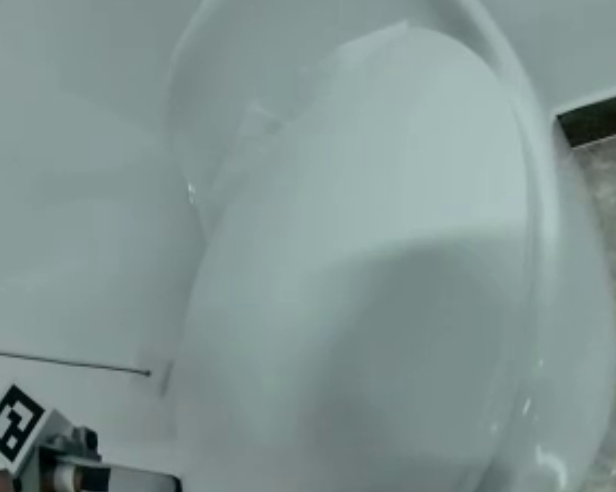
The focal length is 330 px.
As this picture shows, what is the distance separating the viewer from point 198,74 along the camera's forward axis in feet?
1.404

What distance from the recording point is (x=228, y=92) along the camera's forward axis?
1.415 feet

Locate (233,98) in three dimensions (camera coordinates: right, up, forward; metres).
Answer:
(-0.099, 0.183, 0.435)

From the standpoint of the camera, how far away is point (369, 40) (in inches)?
12.96

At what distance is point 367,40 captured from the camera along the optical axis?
13.04 inches

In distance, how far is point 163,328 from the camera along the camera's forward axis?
2.756 feet

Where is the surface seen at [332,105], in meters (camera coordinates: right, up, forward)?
(0.012, 0.089, 0.214)

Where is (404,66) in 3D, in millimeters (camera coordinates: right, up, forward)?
(45, 100, 173)

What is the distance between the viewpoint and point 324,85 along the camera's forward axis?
1.241 ft

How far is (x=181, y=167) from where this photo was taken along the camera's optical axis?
1.592ft

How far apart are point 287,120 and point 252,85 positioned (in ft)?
0.195

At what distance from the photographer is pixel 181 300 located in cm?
89.3

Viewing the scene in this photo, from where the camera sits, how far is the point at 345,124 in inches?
7.23

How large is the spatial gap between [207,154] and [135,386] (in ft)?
1.900
